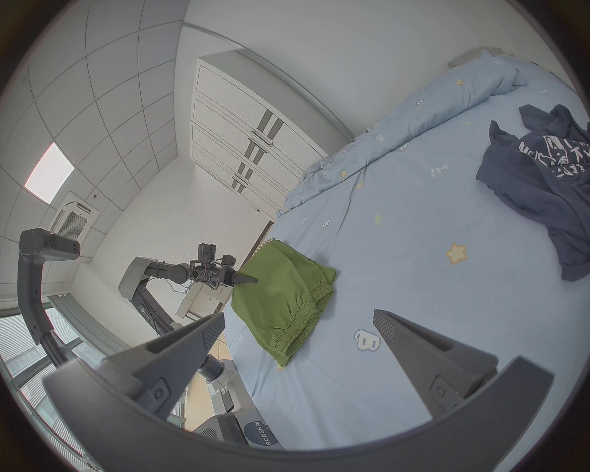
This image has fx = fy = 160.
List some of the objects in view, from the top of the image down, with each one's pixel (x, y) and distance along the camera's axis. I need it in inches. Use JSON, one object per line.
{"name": "white cabinet", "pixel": [251, 131], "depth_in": 52.4}
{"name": "white cabinet", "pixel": [201, 300], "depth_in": 107.1}

